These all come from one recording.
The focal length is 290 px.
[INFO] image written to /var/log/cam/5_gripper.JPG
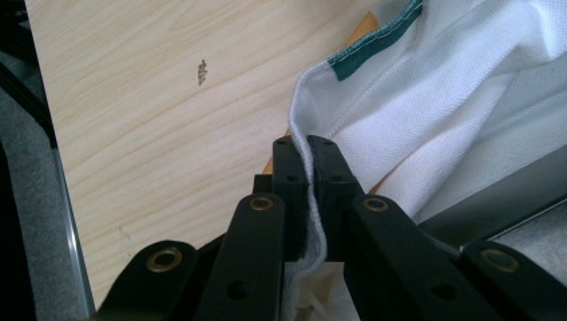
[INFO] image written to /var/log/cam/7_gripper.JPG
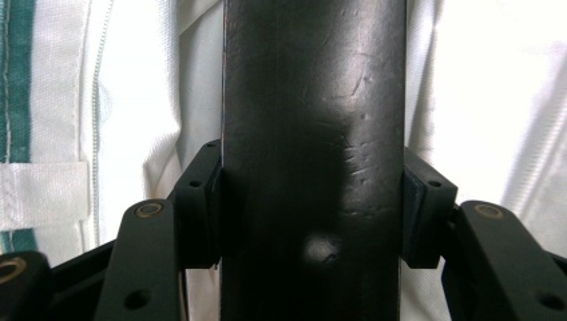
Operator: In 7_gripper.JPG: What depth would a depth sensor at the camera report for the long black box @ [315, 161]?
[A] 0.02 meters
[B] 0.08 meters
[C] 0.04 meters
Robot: [B] 0.08 meters
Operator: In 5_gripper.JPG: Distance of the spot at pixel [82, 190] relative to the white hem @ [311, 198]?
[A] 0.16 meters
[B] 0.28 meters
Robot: [A] 0.16 meters
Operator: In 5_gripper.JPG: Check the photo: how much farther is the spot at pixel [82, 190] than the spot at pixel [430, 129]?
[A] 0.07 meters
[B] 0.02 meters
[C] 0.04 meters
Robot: [A] 0.07 meters
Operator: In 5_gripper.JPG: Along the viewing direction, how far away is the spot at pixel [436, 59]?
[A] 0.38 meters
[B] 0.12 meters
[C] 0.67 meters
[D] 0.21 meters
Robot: [B] 0.12 meters
